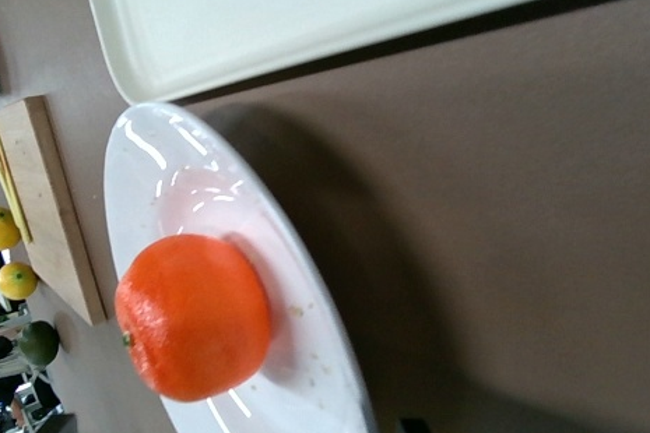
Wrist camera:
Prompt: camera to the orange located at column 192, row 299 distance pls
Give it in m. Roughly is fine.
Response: 0.22

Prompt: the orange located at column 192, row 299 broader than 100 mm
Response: no

